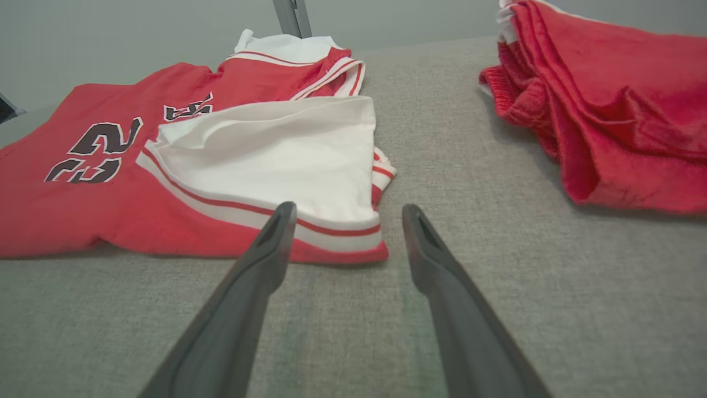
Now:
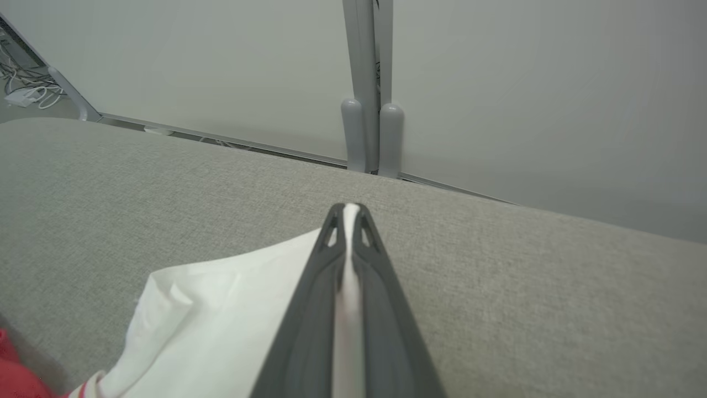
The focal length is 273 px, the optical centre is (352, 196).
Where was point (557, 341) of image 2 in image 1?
[421, 50]
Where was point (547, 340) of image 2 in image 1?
[416, 50]
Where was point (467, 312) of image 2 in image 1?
[378, 53]
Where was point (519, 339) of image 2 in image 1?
[403, 53]
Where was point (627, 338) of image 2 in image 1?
[456, 43]
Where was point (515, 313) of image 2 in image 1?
[401, 49]
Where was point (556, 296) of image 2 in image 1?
[422, 43]
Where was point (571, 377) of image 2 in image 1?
[427, 53]
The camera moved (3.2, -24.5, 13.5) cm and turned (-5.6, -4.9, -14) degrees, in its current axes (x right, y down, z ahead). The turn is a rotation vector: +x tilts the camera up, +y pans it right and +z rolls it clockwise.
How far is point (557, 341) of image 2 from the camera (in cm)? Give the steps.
Same point in image 1: (421, 50)
Lens distortion: small
Corrected for the turn = (421, 50) rotated by (5.6, 4.9, 14) degrees = (491, 35)
Parallax in y = 35 - 341 = -306 px
Pixels from centre = 35 - 196 = -161 px
Depth = (focal length · move down - pixels from centre · move ahead) / parallax = (273 · (-24.5) - (-161) · 13.5) / (-306) = (-6688.5 - (-2173.5)) / (-306) = -4515 / (-306) = 14.8 cm
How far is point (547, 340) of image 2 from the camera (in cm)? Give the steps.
Same point in image 1: (416, 50)
Lens distortion: small
Corrected for the turn = (416, 50) rotated by (5.6, 4.9, 14) degrees = (486, 34)
Parallax in y = 34 - 340 = -306 px
Pixels from centre = 34 - 196 = -162 px
Depth = (focal length · move down - pixels from centre · move ahead) / parallax = (273 · (-24.5) - (-162) · 13.5) / (-306) = (-6688.5 - (-2187)) / (-306) = -4501.5 / (-306) = 14.7 cm
